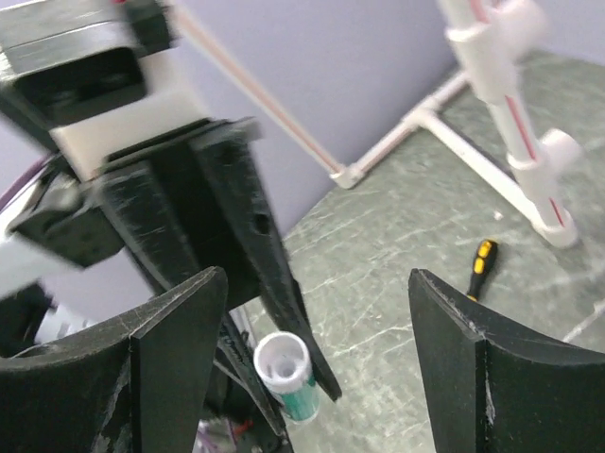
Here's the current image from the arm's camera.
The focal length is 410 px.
What's the depth of the point at (509, 127) in this frame? I need it in cm. Number only.
Answer:
33.3
Please report how much more distance separates the camera from the point at (261, 99) than from the point at (419, 425). I need it in cm. Number only.
Answer:
16.2
Calculate the distance from the point at (419, 425) to the point at (18, 165). I need it in cm. Number only.
Answer:
71.2
what's the real distance the point at (295, 119) to the point at (261, 99)
I need it in cm. Number only.
Answer:
7.1
Depth to the point at (295, 119), please. I need it in cm. Number only.
Answer:
68.7
Looking at this photo, what's the depth of the point at (526, 94)? I need it in cm. Number only.
Answer:
63.0
Checking: how far is the point at (18, 165) from my camera right now? I need it in cm. Number only.
Answer:
68.7
For this image, is the point at (404, 69) less than 45 centimetres away from the camera? Reply YES or NO.
Answer:
NO.
